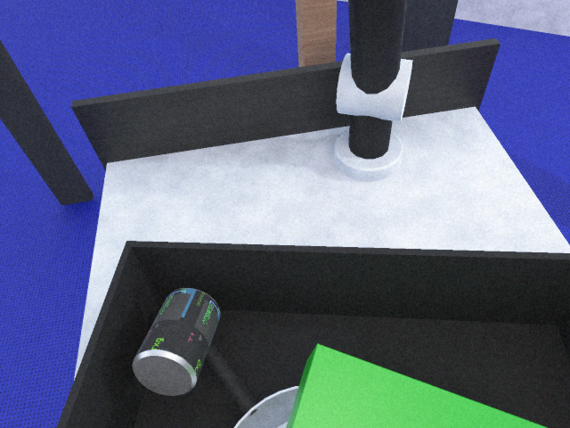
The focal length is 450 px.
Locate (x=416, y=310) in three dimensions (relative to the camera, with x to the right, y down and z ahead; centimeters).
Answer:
(18.9, 13.9, 64.8)

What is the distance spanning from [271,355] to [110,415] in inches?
8.73

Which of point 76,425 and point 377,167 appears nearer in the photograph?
point 76,425

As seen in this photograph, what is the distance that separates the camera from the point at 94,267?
77.0 cm

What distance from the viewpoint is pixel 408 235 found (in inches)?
30.16

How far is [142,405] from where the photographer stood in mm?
616

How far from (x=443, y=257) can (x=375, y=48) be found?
301 mm

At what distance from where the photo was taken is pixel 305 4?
1976 millimetres

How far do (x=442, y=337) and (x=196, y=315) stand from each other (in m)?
0.354

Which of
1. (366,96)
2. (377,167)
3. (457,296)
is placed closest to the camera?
(457,296)

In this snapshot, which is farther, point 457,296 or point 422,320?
point 422,320

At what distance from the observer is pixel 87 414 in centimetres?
48.3

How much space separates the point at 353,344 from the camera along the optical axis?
0.649 metres

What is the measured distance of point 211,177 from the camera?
2.911 feet

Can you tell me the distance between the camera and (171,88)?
83.8 centimetres

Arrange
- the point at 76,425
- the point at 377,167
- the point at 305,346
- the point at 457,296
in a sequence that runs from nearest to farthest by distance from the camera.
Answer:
the point at 76,425, the point at 457,296, the point at 305,346, the point at 377,167

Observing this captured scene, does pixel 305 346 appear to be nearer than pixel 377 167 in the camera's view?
Yes

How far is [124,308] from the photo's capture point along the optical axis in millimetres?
563

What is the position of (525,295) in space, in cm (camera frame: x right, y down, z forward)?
(31.7, 10.7, 59.1)

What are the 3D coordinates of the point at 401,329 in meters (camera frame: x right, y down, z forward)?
(0.170, 0.169, 0.658)

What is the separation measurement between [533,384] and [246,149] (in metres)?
0.642

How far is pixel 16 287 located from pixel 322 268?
165.2 cm

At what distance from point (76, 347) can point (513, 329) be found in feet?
4.824
